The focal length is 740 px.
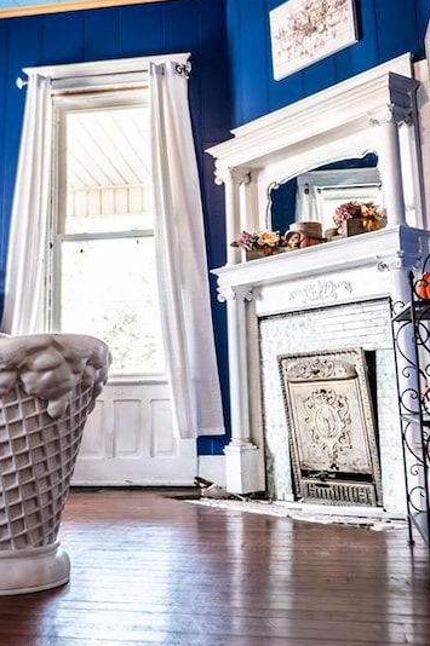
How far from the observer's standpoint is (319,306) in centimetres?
407

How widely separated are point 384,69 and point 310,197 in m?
0.86

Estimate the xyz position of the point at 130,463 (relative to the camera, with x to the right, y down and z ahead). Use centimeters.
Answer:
(-55, 90, 491)

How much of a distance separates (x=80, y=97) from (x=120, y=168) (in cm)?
60

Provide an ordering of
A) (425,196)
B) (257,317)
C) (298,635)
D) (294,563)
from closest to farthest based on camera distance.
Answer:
(298,635), (294,563), (425,196), (257,317)

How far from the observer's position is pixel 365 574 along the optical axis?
223cm

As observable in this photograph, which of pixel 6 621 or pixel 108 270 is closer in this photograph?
pixel 6 621

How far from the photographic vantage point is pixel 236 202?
4.74m

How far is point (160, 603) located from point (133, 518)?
5.13 feet

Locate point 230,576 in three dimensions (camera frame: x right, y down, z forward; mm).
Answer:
(43, 712, 2208)

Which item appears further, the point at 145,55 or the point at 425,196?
the point at 145,55

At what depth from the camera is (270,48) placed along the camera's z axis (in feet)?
15.3

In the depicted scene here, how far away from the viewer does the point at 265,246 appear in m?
4.32

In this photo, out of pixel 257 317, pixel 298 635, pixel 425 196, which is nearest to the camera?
pixel 298 635

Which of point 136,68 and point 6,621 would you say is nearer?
point 6,621

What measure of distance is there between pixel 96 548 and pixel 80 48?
3.85 metres

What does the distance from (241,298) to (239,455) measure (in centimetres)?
91

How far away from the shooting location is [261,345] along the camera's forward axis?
4457 mm

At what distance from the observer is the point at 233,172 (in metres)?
4.72

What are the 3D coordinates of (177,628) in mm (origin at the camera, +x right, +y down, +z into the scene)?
(-82, 651, 1683)

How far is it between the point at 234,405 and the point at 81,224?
1792 mm

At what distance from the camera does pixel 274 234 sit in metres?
4.37

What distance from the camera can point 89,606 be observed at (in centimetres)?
187
